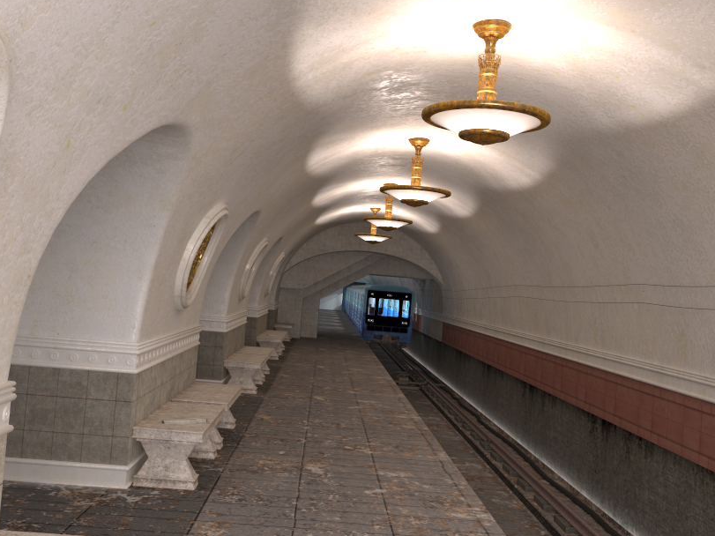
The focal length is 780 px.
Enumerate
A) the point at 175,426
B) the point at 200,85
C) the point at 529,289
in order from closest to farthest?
the point at 200,85
the point at 175,426
the point at 529,289

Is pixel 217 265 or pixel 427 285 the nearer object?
pixel 217 265

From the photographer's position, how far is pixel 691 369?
851cm

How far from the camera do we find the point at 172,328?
26.8 feet

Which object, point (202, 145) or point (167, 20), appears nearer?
point (167, 20)

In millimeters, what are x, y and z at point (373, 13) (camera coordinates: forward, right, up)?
(5561, 113, 1818)

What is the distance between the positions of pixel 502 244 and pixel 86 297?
33.7 feet

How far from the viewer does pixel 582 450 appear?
12076mm

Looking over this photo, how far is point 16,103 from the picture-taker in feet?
10.0

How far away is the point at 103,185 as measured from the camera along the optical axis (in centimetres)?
623

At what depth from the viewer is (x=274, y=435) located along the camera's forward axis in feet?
30.9

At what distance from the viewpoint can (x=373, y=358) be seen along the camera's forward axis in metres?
21.2

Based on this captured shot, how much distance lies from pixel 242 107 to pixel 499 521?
7.13m

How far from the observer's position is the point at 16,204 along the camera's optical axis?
349cm

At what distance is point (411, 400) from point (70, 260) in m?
16.2

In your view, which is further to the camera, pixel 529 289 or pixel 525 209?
pixel 529 289

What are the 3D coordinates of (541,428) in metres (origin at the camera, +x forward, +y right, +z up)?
(14.31, 3.35, -2.91)

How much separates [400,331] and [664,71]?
27747 mm

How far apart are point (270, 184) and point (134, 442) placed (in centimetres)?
431

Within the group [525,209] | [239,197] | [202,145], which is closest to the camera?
[202,145]

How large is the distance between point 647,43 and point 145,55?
12.4ft

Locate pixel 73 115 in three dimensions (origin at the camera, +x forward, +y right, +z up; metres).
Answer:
(3.60, -1.32, 0.71)

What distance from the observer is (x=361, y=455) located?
28.6ft
